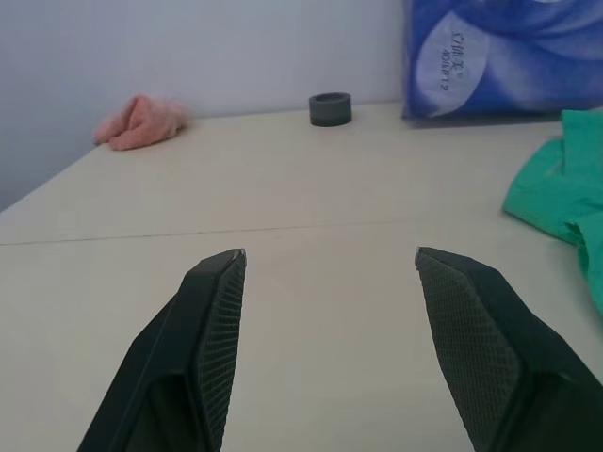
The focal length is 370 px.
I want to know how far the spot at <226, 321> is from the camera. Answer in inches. about 3.1 inches
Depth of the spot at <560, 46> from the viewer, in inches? about 17.1 inches
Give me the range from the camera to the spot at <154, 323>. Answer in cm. about 6.9 centimetres
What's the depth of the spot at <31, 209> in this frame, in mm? about 416 millimetres
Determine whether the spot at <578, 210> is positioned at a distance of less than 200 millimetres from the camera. no
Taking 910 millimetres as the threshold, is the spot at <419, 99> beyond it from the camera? no
